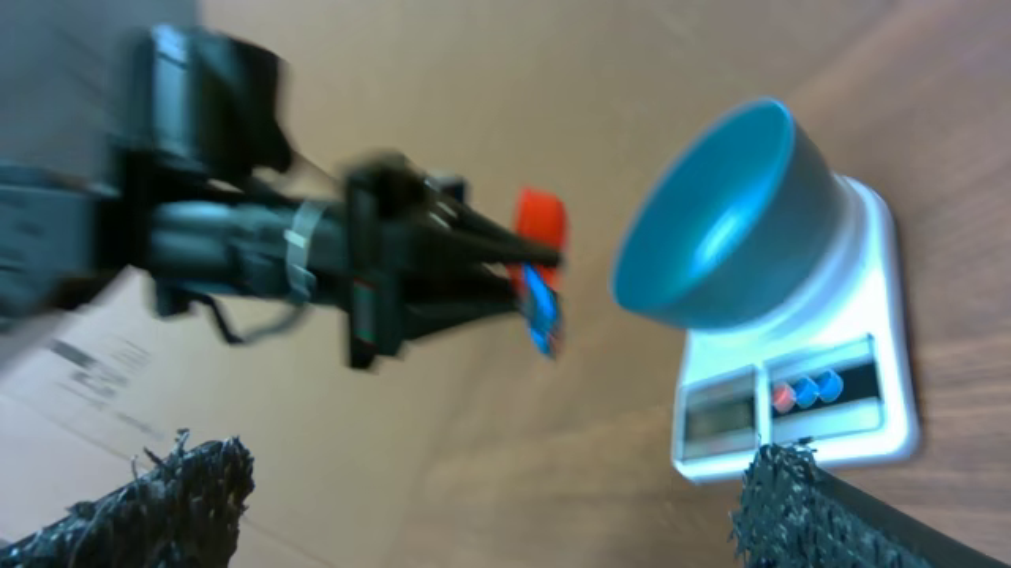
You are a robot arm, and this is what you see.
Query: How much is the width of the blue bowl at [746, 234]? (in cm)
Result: Around 14.0cm
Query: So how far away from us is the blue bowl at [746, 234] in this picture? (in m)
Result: Around 0.279m
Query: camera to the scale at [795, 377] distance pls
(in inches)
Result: Around 11.4in
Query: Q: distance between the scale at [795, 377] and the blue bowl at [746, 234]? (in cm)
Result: Around 8.8cm
